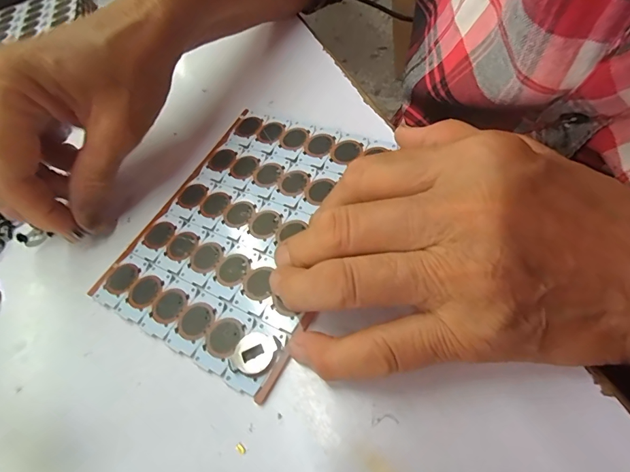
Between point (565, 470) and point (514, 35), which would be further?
point (514, 35)

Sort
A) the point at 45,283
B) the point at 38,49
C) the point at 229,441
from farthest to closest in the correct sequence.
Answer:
1. the point at 45,283
2. the point at 38,49
3. the point at 229,441

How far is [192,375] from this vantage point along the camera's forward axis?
0.572ft

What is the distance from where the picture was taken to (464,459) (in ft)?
0.446

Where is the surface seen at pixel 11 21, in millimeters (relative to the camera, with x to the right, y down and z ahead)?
(-277, -196, 357)

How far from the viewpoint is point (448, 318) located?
0.130 m

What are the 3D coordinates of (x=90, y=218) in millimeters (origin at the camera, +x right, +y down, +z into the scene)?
(-127, -10, 222)

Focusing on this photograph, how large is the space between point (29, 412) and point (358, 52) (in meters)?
1.637

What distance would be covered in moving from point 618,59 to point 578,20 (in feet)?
0.067

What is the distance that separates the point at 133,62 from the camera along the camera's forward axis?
20.0cm

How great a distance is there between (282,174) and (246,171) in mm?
24

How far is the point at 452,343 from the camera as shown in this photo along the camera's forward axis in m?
0.130

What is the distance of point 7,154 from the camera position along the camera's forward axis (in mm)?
185

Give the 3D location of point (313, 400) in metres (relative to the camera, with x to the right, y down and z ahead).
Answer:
(0.000, 0.066, 0.158)

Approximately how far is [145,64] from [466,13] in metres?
0.173

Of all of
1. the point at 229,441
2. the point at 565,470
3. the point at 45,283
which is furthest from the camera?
the point at 45,283

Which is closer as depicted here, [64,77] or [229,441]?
[229,441]

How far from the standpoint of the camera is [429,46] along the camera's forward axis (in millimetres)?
242

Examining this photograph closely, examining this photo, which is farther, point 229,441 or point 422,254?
point 229,441

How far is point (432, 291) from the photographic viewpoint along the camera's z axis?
13.0cm

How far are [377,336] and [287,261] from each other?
0.197 ft

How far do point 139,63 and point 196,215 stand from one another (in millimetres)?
84

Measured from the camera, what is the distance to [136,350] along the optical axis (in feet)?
0.619
